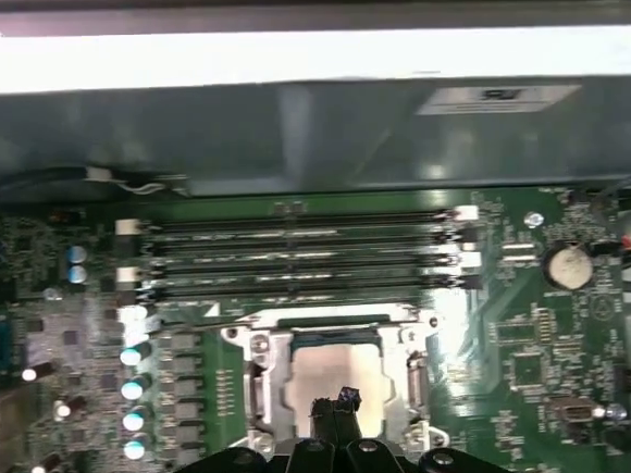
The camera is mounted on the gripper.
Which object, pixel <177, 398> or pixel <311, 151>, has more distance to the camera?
pixel <177, 398>
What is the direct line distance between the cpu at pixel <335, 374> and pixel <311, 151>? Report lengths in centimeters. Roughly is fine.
11 cm
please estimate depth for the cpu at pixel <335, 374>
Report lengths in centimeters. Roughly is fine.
19 cm
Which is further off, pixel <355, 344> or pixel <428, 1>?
pixel <355, 344>
